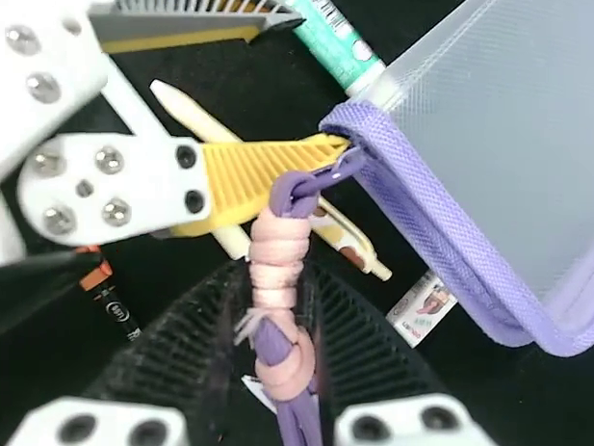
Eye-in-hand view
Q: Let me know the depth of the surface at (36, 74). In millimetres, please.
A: 82 millimetres
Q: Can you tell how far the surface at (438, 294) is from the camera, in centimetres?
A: 21.7 centimetres
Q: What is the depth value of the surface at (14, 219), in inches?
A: 3.3 inches
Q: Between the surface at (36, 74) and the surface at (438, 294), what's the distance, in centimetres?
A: 19.1 centimetres
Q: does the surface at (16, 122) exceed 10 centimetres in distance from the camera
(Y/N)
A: N
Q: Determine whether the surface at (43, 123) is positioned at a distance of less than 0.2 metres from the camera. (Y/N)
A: Y
